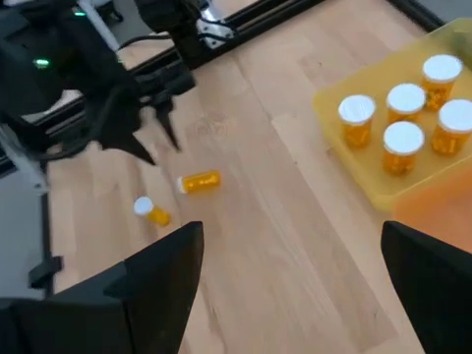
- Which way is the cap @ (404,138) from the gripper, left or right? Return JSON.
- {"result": "right"}
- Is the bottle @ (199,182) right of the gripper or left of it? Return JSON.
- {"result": "left"}
